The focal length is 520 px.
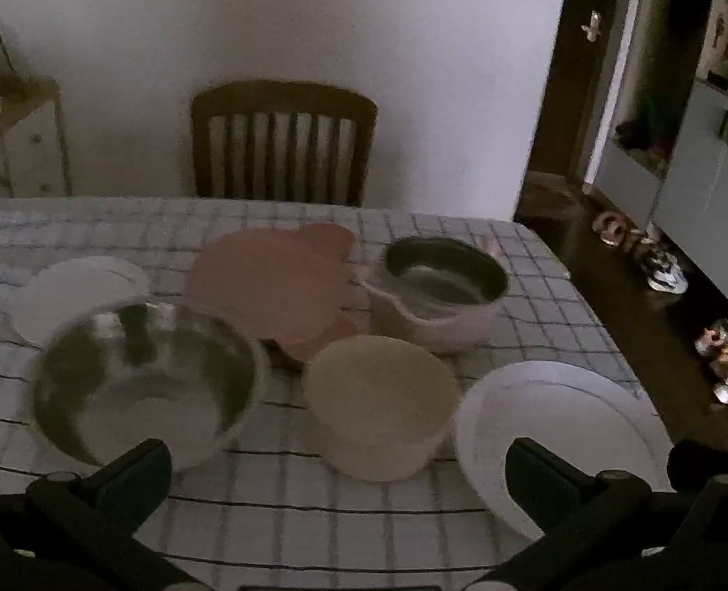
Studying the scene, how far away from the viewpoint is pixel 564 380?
1.505ft

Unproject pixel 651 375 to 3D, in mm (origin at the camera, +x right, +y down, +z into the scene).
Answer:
(1093, 289, 1741)

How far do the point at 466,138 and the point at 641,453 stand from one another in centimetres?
111.4

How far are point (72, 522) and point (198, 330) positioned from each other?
0.37 metres

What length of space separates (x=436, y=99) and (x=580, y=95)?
215.3cm

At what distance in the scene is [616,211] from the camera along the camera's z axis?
2.83 m

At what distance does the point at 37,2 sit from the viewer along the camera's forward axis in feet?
3.28

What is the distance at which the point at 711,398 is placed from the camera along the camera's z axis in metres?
1.66

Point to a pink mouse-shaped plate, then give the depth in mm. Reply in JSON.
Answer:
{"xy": [270, 291], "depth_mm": 521}

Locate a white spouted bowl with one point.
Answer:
[443,287]

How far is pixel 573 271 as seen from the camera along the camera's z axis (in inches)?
90.02

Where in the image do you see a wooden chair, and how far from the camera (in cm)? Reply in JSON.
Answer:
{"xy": [283, 142], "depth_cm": 132.2}

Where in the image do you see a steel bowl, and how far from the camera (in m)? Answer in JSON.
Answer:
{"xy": [148, 384], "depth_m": 0.419}

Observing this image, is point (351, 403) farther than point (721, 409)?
No

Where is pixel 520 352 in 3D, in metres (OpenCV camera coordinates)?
(0.164, 0.058, 0.524)

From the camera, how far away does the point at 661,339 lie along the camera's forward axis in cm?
194.4

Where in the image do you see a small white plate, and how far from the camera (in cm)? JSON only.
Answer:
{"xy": [82, 294], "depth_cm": 50.6}

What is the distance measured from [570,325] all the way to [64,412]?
1.748ft

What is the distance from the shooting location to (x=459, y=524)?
1.157ft

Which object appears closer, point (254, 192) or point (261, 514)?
point (261, 514)

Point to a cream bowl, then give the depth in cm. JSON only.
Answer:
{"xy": [380, 405], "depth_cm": 37.8}

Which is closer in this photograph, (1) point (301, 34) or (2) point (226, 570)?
(2) point (226, 570)

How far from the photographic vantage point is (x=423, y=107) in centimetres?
131.5
